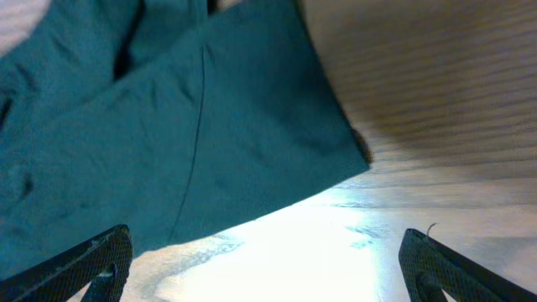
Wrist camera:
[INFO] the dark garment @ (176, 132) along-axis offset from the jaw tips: 5 inches.
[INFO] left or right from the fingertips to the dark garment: Left.
